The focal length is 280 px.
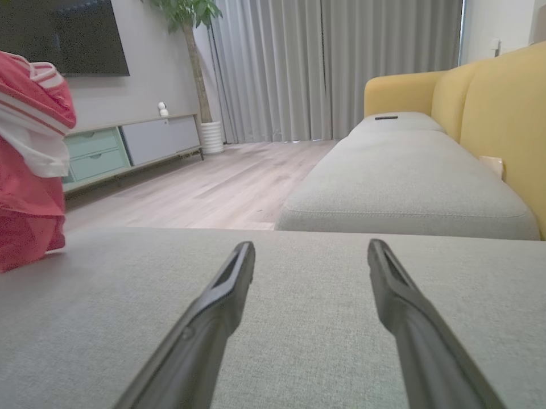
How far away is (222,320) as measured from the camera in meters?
0.077

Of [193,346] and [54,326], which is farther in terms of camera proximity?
[54,326]

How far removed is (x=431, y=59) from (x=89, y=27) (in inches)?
132.10

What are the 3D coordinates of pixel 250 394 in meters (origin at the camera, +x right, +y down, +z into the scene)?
(-0.016, 0.135, 0.190)

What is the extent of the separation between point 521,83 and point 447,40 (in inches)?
119.57

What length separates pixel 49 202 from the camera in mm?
408

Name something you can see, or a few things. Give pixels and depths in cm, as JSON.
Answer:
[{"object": "garment", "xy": [10, 170], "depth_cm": 36.5}]

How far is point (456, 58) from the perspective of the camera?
3.015m

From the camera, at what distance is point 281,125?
160.31 inches

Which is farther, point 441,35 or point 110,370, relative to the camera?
point 441,35

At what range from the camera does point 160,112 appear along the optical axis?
3.283 meters

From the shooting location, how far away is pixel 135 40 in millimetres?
2976

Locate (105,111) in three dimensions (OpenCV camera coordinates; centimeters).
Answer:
(-148.5, -82.4, 272.8)

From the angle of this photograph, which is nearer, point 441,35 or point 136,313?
point 136,313

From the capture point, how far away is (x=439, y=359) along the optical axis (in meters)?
0.056

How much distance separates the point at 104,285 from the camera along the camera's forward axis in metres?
0.364

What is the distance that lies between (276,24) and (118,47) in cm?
189.4

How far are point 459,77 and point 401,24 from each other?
2.186m
